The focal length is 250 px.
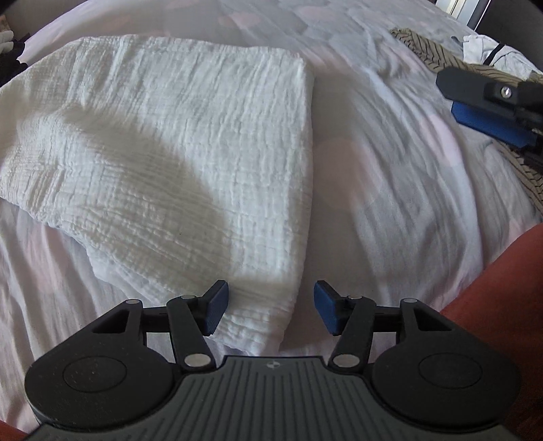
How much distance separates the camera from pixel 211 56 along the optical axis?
218 millimetres

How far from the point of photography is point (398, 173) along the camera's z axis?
0.693 feet

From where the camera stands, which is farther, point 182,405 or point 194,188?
point 194,188

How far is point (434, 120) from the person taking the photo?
240 mm

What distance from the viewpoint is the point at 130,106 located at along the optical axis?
21.0 cm

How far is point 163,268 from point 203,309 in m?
0.061

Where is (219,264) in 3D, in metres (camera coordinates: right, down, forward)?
(-0.035, 0.024, 0.160)

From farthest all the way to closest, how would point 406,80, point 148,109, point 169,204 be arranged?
point 406,80, point 148,109, point 169,204

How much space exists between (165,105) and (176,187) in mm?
99

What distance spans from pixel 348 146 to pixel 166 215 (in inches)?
6.49

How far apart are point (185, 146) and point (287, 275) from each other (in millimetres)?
130

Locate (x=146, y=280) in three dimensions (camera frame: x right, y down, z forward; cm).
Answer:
(-7.9, 3.4, 14.2)

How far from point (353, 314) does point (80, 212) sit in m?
0.188

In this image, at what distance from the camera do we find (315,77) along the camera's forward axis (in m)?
0.251

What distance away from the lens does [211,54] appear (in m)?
0.218

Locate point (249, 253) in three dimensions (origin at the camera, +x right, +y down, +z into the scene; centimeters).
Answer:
(-1.5, 1.7, 16.2)

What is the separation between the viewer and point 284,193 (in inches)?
6.72

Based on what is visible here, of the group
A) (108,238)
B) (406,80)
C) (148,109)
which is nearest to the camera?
(108,238)

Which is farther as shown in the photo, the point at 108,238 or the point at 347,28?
the point at 347,28

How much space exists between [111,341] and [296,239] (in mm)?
125

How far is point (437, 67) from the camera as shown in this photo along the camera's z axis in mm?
283

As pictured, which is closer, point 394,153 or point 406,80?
point 394,153

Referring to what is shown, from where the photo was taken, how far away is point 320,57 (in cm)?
26.9
